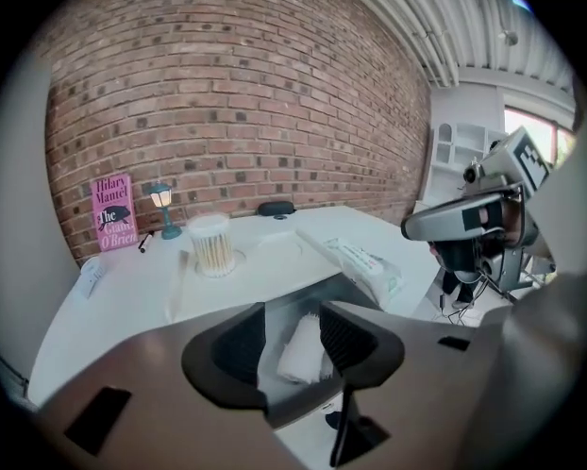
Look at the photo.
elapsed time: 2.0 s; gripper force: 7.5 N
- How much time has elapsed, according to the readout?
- The elapsed time is 2.0 s.
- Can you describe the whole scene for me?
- A white table stands against a red brick wall, with a pink book, a small lamp, a clear tub of thin sticks and a plastic packet on it. In the foreground, dark gripper fingers hover near a grey bin with a white item inside. Another robot arm is visible on the right.
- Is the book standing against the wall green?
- No, it's pink.
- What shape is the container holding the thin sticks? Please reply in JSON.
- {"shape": "cylindrical"}
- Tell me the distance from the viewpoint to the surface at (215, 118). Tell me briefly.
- I'd say 38.5 centimetres.
